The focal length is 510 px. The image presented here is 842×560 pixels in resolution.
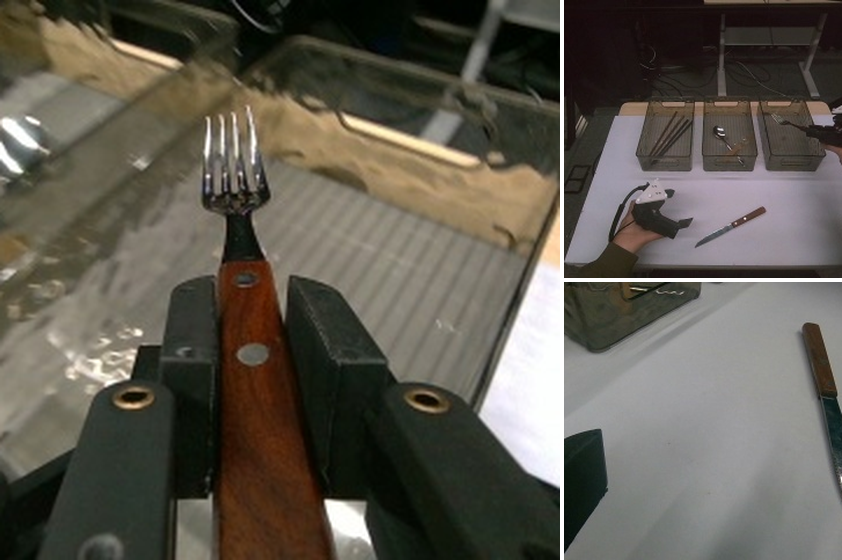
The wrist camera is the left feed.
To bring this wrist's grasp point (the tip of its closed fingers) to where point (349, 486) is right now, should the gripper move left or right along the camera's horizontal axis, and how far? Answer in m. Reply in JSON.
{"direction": "right", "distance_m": 0.019}

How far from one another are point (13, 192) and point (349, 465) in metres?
0.18

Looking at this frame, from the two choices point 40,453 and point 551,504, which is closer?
point 551,504

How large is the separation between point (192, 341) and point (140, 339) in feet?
0.57

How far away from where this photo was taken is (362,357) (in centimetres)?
7.5

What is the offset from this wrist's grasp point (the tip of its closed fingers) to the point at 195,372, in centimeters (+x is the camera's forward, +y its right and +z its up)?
(-3.9, -0.3, -0.7)

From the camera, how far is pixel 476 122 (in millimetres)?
281

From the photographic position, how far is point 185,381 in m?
0.07

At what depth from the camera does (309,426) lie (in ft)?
0.27

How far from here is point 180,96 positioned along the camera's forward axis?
0.910 feet

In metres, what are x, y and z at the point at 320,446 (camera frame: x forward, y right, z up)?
(0.077, 0.006, -0.025)

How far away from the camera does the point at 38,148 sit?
305 millimetres

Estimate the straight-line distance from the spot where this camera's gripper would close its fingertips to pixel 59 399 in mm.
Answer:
152

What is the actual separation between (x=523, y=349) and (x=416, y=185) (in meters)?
0.11

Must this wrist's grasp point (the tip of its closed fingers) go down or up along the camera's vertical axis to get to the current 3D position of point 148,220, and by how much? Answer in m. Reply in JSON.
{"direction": "up", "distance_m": 0.035}

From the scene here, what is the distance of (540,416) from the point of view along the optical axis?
0.24 meters

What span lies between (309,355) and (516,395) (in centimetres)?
19.4

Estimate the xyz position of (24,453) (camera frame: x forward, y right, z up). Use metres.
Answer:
(0.205, -0.110, -0.076)

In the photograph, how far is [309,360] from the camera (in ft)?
0.28

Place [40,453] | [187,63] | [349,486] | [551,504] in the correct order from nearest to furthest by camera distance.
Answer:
1. [551,504]
2. [349,486]
3. [40,453]
4. [187,63]

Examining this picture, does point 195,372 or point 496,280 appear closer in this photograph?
point 195,372

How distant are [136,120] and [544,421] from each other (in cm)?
23.6

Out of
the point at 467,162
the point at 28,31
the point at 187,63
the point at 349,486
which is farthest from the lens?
the point at 28,31

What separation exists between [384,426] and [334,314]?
0.02m

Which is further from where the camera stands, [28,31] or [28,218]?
[28,31]

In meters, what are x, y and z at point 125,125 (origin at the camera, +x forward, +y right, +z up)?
(0.246, -0.078, 0.078)

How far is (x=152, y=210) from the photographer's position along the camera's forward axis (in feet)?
0.78
